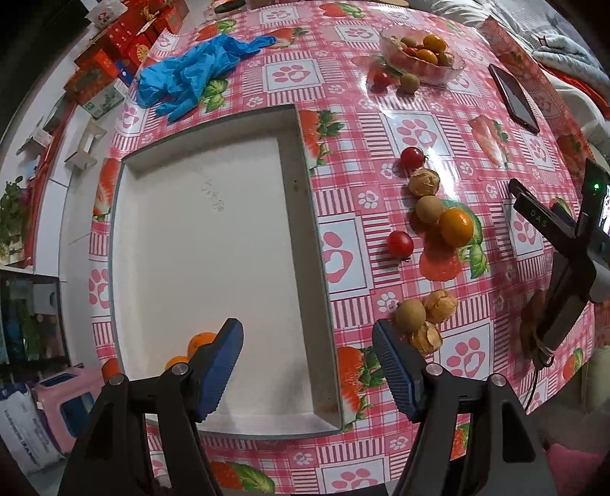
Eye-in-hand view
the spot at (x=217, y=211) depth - 21.0 cm
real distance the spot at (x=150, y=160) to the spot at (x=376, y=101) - 27.5 cm
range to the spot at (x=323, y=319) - 19.3 cm
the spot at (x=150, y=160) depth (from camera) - 21.1 cm
